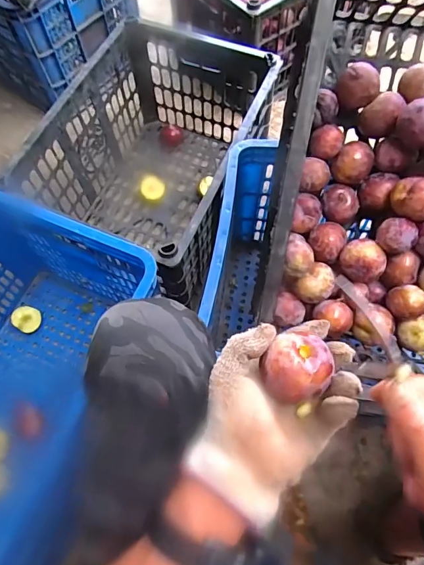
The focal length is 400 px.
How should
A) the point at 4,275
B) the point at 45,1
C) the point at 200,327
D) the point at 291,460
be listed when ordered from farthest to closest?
the point at 45,1 → the point at 4,275 → the point at 200,327 → the point at 291,460

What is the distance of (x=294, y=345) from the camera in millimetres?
336

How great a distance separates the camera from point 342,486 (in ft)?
2.347

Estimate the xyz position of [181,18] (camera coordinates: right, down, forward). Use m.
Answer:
(-0.081, -0.691, 1.034)

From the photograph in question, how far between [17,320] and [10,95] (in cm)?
77.1

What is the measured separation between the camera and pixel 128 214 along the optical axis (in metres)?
0.966

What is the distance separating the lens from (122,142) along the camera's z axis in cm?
99.6

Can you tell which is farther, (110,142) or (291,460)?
(110,142)

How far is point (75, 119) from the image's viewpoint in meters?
0.800

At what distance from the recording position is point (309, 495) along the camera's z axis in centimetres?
73.7

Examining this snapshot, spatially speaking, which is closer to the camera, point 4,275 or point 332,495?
point 332,495

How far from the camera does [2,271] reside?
0.802 m

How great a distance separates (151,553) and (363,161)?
53.1cm

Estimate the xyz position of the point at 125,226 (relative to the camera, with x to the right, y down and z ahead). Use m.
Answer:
(-0.206, -0.132, 0.943)

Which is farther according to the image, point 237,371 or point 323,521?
point 323,521

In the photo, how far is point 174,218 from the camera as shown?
0.940 m

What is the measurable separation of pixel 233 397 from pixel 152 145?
2.836 feet

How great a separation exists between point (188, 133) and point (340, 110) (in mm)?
534

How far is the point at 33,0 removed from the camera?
0.864 m

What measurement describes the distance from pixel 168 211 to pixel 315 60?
2.036 feet

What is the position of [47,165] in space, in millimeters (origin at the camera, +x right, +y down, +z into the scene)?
(-318, -226, 765)

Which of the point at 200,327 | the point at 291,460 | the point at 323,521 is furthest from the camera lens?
the point at 323,521

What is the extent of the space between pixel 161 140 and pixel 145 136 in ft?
0.157
